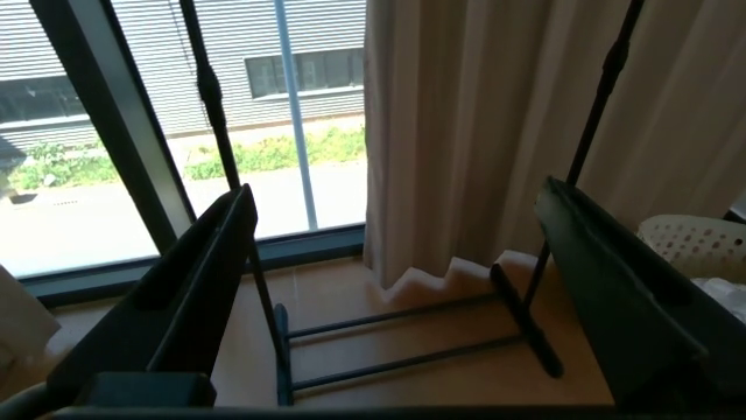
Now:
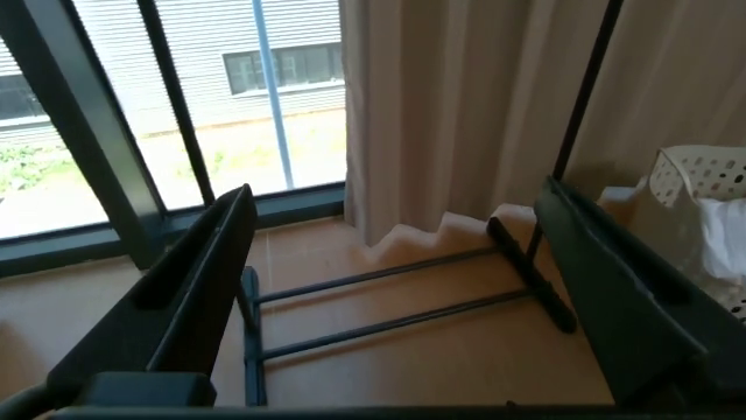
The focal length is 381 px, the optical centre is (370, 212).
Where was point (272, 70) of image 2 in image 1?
[292, 74]
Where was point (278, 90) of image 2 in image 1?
[298, 94]
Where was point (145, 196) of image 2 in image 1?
[175, 200]
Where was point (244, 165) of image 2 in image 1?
[262, 168]
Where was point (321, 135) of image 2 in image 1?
[339, 140]
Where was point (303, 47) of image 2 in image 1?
[325, 57]
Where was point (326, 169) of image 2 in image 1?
[343, 170]
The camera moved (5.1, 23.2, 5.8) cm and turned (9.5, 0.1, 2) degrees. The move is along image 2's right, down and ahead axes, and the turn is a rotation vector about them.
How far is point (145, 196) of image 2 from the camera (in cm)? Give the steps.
In image 1: (175, 200)
Lens distortion: small
With the camera's turn undone = (175, 200) rotated by (-9.5, -0.1, -2) degrees = (173, 270)
Disparity in y = 270 - 196 = 74 px
Pixels from centre = 270 - 212 = 58 px
Depth = (focal length × move down - pixels from centre × move ahead) / disparity = (381 × 23.2 - 58 × 5.8) / 74 = (8839.2 - 336.4) / 74 = 8502.8 / 74 = 114.9 cm
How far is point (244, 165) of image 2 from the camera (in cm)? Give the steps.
In image 1: (262, 168)
Lens distortion: small
With the camera's turn undone = (262, 168) rotated by (-9.5, -0.1, -2) degrees = (261, 235)
Disparity in y = 235 - 165 = 70 px
Pixels from centre = 235 - 212 = 23 px
Depth = (focal length × move down - pixels from centre × move ahead) / disparity = (381 × 23.2 - 23 × 5.8) / 70 = (8839.2 - 133.4) / 70 = 8705.8 / 70 = 124.4 cm
